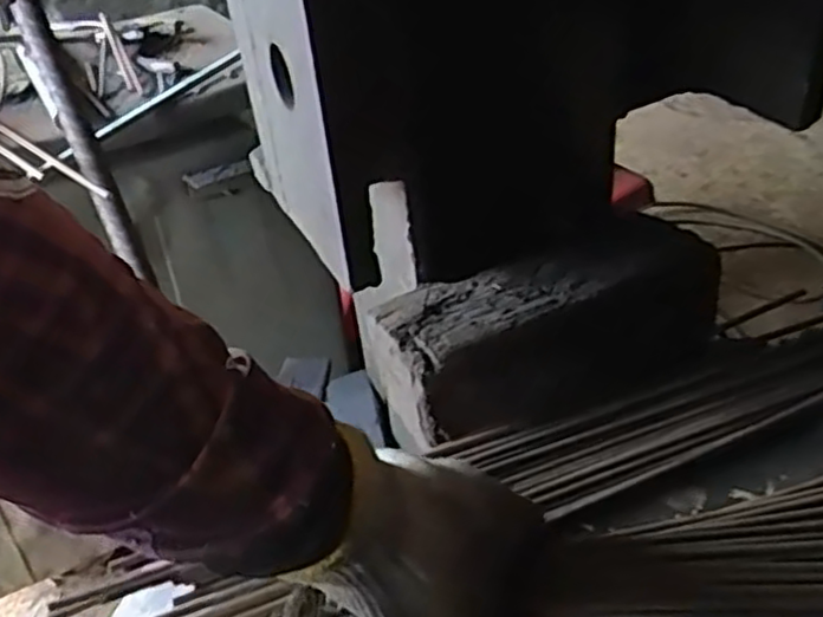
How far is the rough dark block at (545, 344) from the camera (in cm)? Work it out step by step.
Opposite edges: (384, 388), (720, 268)
Actual size: about 23.6 cm
Size in pixels = sqrt((720 - 384)^2 + (388 - 268)^2) = 357 px
Focal length: about 820 px
Distance from the camera = focal length * actual size / size in pixels = 820 * 23.6 / 357 = 54.2 cm
